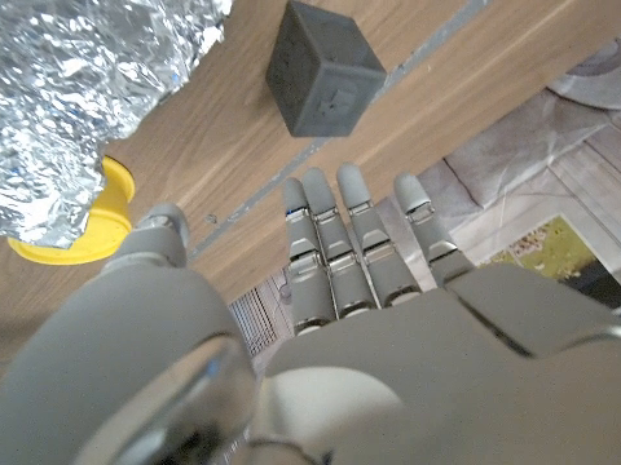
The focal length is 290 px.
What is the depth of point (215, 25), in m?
0.16
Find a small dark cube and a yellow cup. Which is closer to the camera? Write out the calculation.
Small dark cube: pixel (325, 71), depth: about 17.3 cm
Yellow cup: pixel (96, 246), depth: about 22.4 cm
Compare the depths: 17.3 < 22.4
Closer to the camera: small dark cube
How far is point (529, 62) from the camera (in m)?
0.36
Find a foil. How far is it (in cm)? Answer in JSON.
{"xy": [44, 75], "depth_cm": 14.3}
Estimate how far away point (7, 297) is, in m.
0.31
